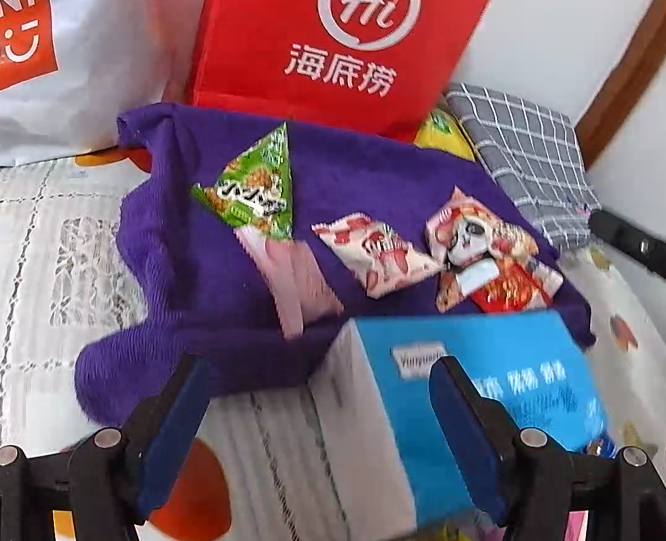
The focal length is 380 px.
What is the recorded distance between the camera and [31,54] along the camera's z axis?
0.146 metres

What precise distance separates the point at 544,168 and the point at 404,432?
19.56 inches

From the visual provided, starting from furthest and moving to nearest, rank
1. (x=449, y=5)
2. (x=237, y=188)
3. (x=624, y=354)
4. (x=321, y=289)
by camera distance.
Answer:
(x=624, y=354) → (x=449, y=5) → (x=237, y=188) → (x=321, y=289)

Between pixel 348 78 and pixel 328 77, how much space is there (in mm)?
17

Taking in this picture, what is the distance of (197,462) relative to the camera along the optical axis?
140 millimetres

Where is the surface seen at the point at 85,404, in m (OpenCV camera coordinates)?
(-0.100, 0.055, 0.123)

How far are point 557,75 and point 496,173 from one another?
0.306 metres

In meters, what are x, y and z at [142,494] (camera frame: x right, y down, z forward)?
(-0.038, 0.045, 0.060)

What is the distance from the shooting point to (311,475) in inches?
6.08

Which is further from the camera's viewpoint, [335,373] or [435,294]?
[435,294]

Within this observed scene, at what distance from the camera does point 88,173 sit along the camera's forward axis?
22.2cm

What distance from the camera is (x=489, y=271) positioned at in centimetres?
24.2

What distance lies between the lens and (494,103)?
0.442m

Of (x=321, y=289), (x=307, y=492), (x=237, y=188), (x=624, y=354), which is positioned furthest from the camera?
(x=624, y=354)

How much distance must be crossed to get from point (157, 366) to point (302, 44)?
247 millimetres

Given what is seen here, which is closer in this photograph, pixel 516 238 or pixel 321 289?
pixel 321 289

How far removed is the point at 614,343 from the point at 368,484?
0.358 metres

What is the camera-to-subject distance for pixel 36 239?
0.173 metres

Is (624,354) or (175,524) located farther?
(624,354)

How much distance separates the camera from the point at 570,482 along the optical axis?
56 mm

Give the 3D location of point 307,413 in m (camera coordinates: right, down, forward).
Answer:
(-0.012, 0.069, 0.175)

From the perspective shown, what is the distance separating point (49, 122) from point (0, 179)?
0.185 feet

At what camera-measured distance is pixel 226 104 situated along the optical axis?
10.79 inches
